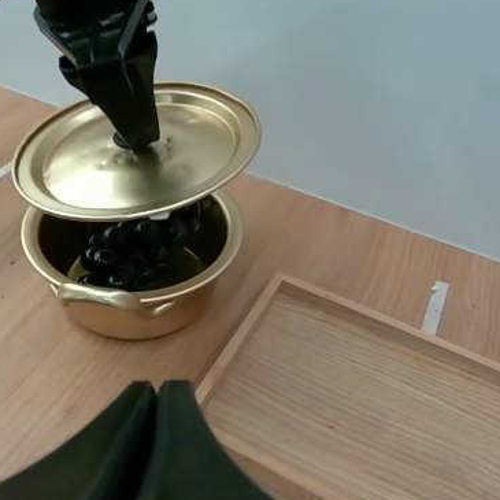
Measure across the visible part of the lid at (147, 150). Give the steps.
True size ≈ 17.1 cm
Edge pixels: (14, 183), (258, 124)
Size in the image = √((258 - 14)² + (183 - 124)²) = 251 px
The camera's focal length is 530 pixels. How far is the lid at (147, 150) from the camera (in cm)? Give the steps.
Distance = focal length × true size / size in the image = 530 × 17.1 / 251 = 36.1 cm
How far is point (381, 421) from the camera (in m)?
0.365
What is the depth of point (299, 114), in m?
0.515
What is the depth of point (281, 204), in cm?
55.1
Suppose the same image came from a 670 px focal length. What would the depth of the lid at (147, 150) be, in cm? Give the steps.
Distance = focal length × true size / size in the image = 670 × 17.1 / 251 = 45.6 cm
